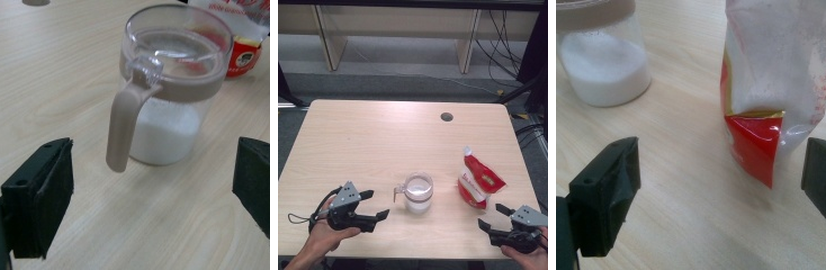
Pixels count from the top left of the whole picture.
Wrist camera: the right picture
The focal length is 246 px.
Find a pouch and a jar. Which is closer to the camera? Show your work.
Pouch: at (781, 72), depth ~ 10.8 cm
Jar: at (598, 55), depth ~ 20.1 cm
Compare the depths: 10.8 < 20.1
Answer: pouch
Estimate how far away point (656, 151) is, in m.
0.196
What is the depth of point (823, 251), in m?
0.136
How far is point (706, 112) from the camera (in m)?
0.223
